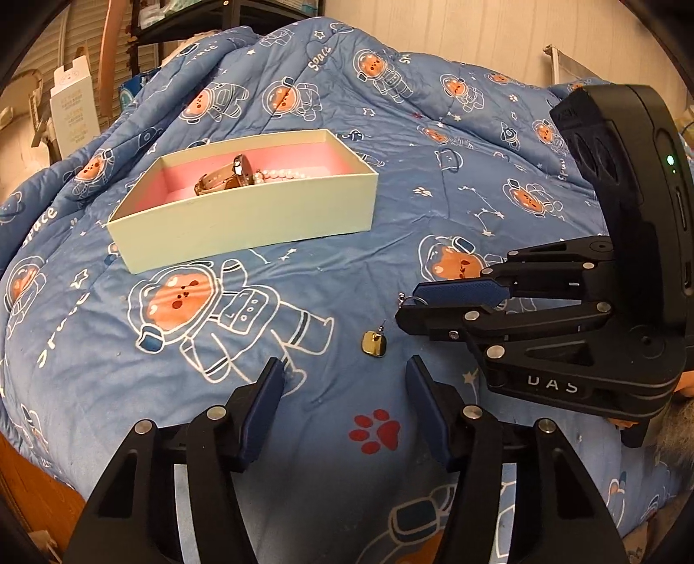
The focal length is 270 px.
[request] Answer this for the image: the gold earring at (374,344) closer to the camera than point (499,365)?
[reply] No
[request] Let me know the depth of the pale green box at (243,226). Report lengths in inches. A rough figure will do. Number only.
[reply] 7
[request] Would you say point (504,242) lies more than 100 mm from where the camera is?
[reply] Yes
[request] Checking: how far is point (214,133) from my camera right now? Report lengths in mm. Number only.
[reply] 340
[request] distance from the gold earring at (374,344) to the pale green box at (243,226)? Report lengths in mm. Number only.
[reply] 117
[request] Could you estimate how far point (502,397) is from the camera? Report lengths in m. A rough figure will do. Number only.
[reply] 0.12
